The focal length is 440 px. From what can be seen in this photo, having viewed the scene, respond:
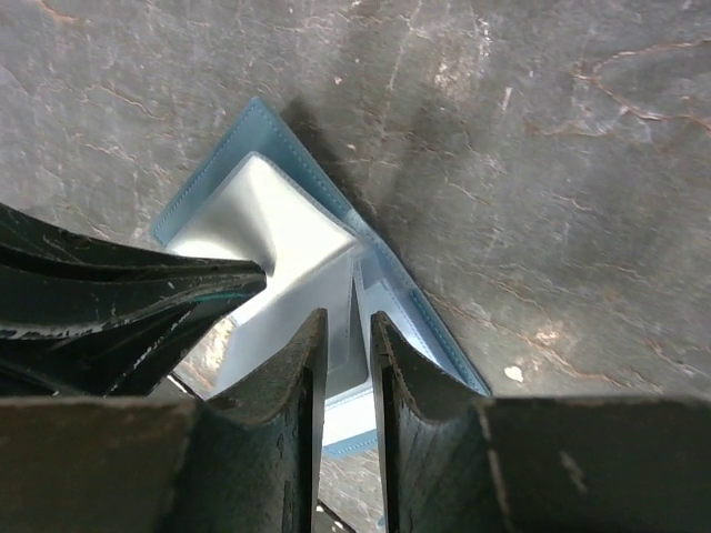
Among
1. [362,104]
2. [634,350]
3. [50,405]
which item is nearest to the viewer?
[50,405]

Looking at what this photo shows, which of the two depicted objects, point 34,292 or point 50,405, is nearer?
point 50,405

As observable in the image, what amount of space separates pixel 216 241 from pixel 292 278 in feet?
0.145

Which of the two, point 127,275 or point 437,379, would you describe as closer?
point 437,379

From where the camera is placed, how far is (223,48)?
0.635 feet

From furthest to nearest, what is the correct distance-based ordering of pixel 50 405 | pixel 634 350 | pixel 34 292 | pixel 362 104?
pixel 362 104, pixel 634 350, pixel 34 292, pixel 50 405

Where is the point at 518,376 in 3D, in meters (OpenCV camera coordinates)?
(0.066, 0.044, 0.174)

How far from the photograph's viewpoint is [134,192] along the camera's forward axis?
25.5 centimetres

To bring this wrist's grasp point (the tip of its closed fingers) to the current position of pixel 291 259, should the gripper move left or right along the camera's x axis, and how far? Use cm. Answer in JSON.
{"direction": "left", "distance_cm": 2.7}

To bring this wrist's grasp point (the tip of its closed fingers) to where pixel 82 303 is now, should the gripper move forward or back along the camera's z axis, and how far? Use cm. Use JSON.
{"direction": "back", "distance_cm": 2.1}

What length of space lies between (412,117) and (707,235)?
0.335 ft

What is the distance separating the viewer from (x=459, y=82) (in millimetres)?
151

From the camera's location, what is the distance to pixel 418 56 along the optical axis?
0.155 metres

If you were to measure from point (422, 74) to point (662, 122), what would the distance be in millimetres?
77

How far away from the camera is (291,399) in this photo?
7.7 cm

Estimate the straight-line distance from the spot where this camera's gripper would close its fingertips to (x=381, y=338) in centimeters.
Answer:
3.5

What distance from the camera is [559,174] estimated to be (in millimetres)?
145

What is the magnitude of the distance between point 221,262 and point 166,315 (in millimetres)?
33

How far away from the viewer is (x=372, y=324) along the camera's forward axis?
135mm

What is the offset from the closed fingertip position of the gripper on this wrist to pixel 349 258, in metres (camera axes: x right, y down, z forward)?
(0.000, -0.022, 0.036)

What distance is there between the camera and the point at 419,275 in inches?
7.16

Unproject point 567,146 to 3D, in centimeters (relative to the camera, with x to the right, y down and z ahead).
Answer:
(7.0, -4.0, 14.1)

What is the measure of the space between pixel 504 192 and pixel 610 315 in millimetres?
56

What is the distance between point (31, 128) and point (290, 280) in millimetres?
224

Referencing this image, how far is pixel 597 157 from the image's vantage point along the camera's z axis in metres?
0.138

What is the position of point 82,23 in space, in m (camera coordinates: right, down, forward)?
(-0.146, -0.132, 0.233)

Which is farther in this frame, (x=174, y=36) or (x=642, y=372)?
(x=174, y=36)
